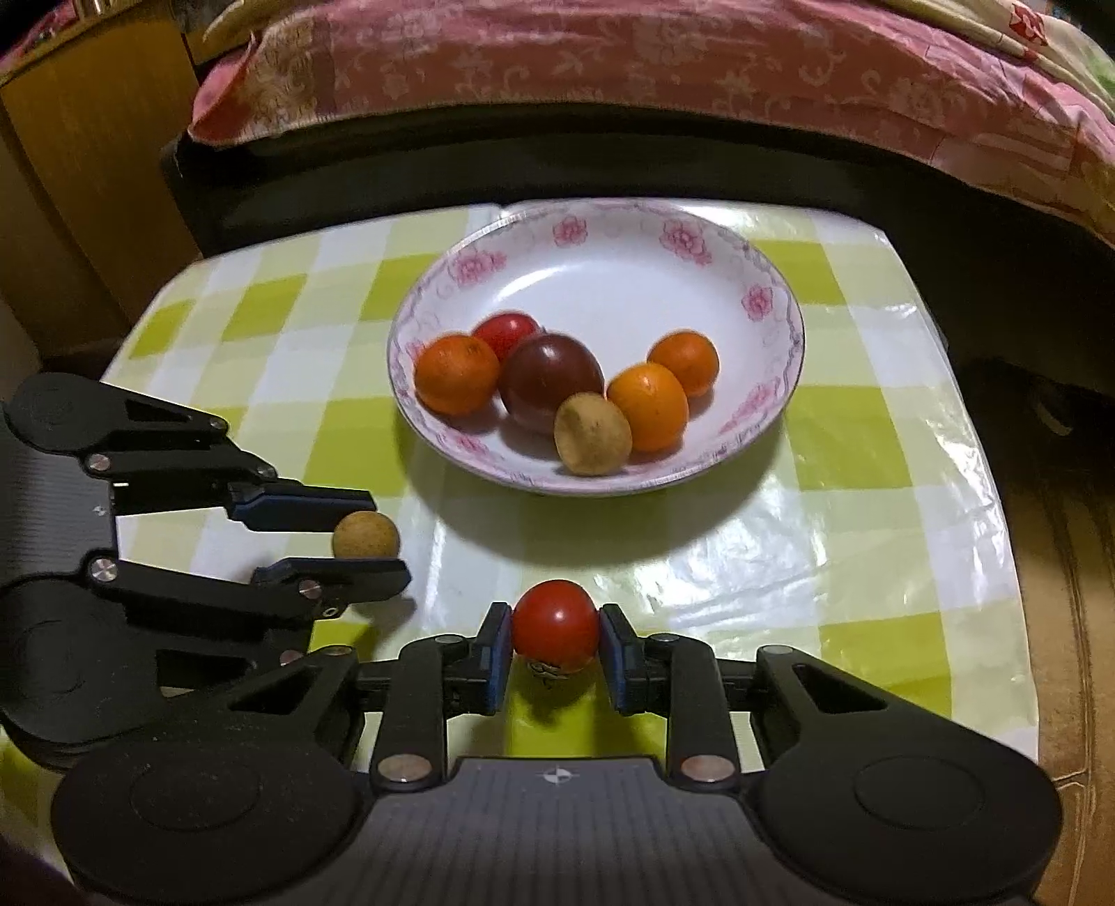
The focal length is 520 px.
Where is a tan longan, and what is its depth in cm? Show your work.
Position in the image: (593, 433)
Edges: (593, 392), (593, 476)
Apparent size = 476 - 392 = 84 px
Real size ≈ 2.9 cm
Distance from the camera = focal length · real size / apparent size = 520 · 2.9 / 84 = 18.0 cm
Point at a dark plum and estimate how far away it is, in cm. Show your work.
Position in the image: (550, 380)
Edges: (507, 410), (587, 348)
Apparent size = √((587 - 507)² + (410 - 348)²) = 101 px
Real size ≈ 3.9 cm
Distance from the camera = focal length · real size / apparent size = 520 · 3.9 / 101 = 20.1 cm
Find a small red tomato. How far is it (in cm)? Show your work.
Position in the image: (555, 625)
Edges: (556, 580), (556, 668)
Apparent size = 668 - 580 = 88 px
Real size ≈ 2.6 cm
Distance from the camera = focal length · real size / apparent size = 520 · 2.6 / 88 = 15.4 cm
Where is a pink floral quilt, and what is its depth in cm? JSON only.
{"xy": [627, 63], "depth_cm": 22.9}
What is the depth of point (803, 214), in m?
0.28
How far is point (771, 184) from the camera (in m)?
0.27
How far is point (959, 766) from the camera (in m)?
0.04
